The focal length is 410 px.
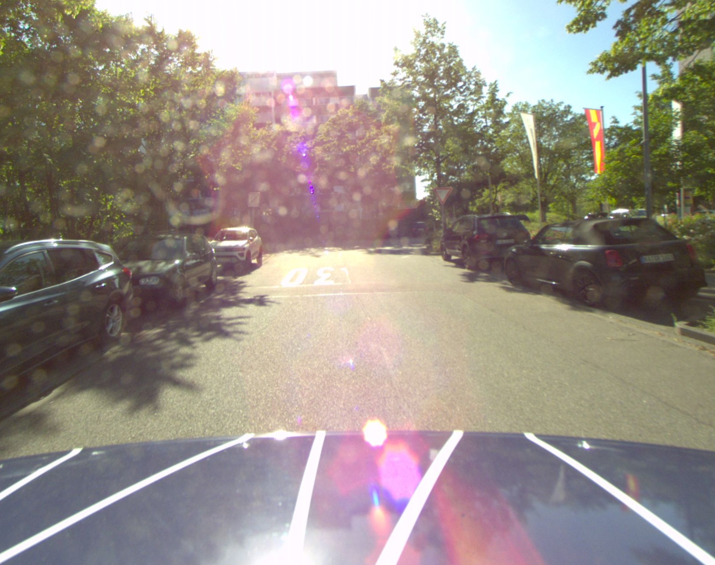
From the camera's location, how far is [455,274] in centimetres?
1247

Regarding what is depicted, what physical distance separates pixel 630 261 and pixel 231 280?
9.99 metres

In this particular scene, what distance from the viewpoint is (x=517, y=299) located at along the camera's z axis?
28.8ft

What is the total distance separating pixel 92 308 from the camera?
4977 mm

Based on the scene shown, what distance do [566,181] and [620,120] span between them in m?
8.42

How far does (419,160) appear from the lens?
62.8 feet

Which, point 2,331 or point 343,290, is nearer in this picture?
point 2,331

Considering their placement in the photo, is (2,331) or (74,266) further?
(74,266)

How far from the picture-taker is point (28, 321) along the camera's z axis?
3.85m

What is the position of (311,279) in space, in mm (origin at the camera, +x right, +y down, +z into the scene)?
(-1450, -123, 12194)

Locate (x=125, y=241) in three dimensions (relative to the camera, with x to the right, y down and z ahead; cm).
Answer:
(-984, -168, 1624)

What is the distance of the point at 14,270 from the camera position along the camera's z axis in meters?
3.88

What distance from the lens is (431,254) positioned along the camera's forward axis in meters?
17.5

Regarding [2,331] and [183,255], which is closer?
[2,331]

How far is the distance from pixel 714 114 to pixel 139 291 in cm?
3070

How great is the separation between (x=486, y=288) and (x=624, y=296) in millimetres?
3462

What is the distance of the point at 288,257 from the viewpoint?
62.8 feet

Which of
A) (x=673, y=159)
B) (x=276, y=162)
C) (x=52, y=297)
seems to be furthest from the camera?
(x=276, y=162)

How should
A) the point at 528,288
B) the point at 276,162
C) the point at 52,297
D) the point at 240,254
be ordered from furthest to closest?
the point at 276,162 > the point at 240,254 > the point at 528,288 > the point at 52,297

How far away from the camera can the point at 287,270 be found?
14.7 meters

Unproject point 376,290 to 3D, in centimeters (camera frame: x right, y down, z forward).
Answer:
(40, 16, 990)

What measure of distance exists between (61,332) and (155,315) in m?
3.39

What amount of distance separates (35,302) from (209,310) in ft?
13.7
